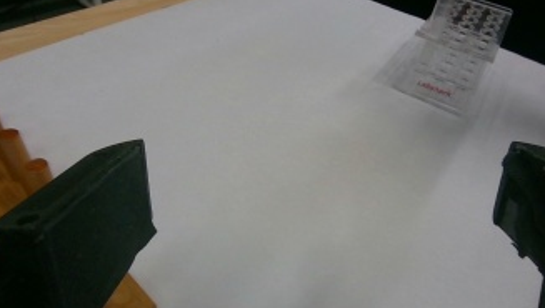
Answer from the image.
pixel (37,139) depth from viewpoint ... 299 millimetres
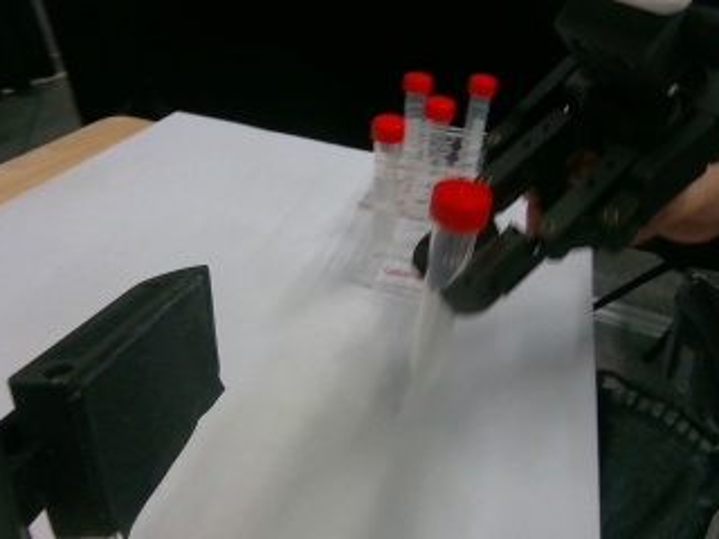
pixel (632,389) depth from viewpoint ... 349 millimetres
